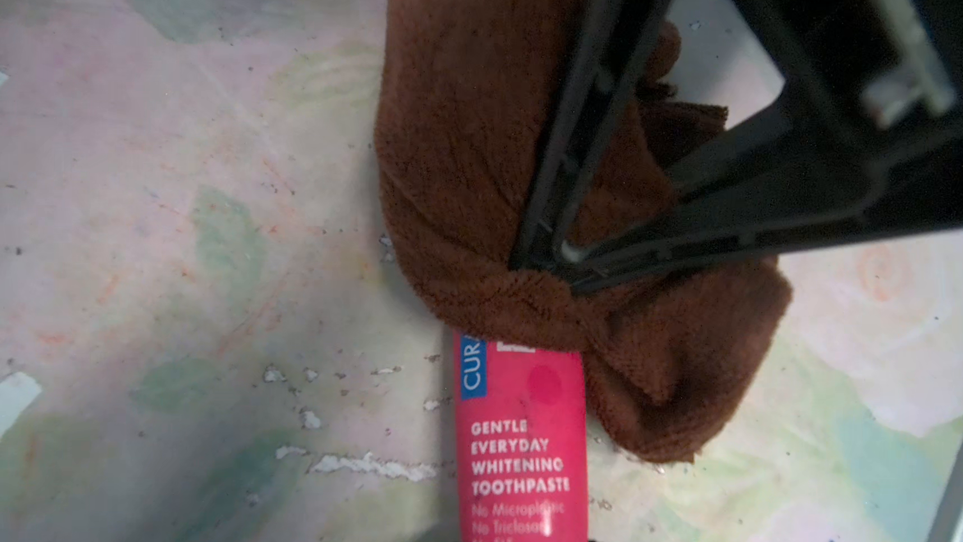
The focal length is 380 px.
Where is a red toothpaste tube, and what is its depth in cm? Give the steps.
Position in the image: (522, 438)
Edge pixels: (458, 491), (586, 488)
Size in pixels = √((586 − 458)² + (491 − 488)²) = 128 px
Actual size ≈ 2.9 cm
Distance = focal length × actual size / size in pixels = 380 × 2.9 / 128 = 8.6 cm
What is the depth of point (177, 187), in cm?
10.8
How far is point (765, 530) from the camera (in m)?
0.107
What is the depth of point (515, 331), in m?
0.084
